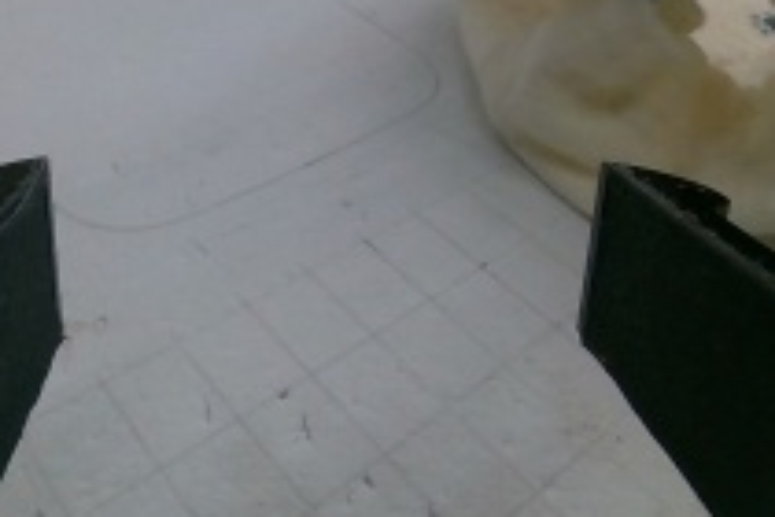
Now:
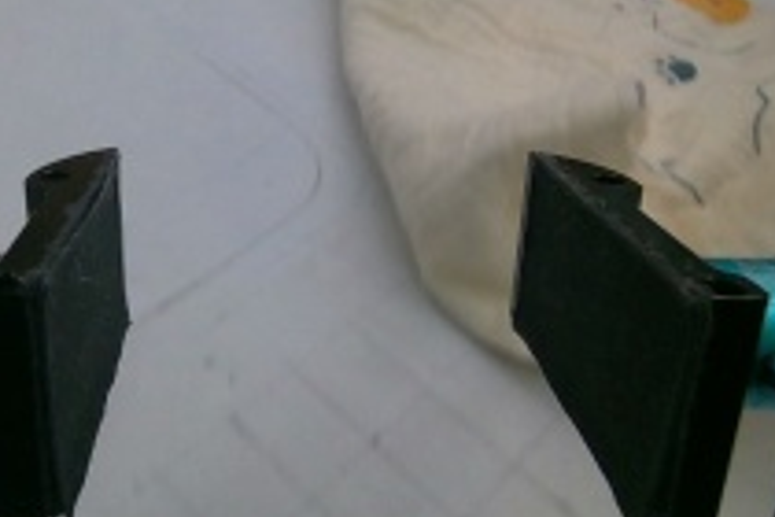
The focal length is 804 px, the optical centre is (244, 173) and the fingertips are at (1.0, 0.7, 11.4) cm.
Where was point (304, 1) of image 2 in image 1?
out of view
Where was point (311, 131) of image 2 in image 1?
[432, 53]
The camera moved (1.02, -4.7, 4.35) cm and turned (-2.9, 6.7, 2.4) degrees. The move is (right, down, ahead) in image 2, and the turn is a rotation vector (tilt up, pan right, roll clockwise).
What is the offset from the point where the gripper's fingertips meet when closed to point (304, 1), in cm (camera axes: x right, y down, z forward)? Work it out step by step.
In image 1: out of view, so can't triangulate
Depth ≈ 30.5 cm
Right of the camera = (x − centre x) × depth / focal length = (304 − 244) × 30.5 / 804 = 2.3 cm
Down from the camera = (y − centre y) × depth / focal length = (1 − 173) × 30.5 / 804 = -6.5 cm
Offset = (right, down, depth) − fingertips = (2.3, -6.5, 30.5) − (1.0, 0.7, 11.4) = (1.3, -7.2, 19.1) cm
Between the fingers? no
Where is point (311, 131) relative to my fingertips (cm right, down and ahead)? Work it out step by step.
In image 1: (432, 53)
Lens distortion: small
With the camera's turn undone = (432, 53) rotated by (2.9, -6.7, -2.4) degrees = (330, 8)
Shift in y = 8 − 131 = -123 px
Pixels from centre = 8 − 173 = -165 px
Depth = (focal length × move down − pixels from centre × move ahead) / shift = (804 × (-4.7) − (-165) × 4.35) / (-123) = (-3778.8 − (-717.75)) / (-123) = -3061.05 / (-123) = 24.9 cm
Right of the camera = (x − centre x) × depth / focal length = (311 − 244) × 24.9 / 804 = 2.1 cm
Down from the camera = (y − centre y) × depth / focal length = (131 − 173) × 24.9 / 804 = -1.3 cm
Offset = (right, down, depth) − fingertips = (2.1, -1.3, 24.9) − (1.0, 0.7, 11.4) = (1.1, -2.0, 13.5) cm
Between the fingers? no
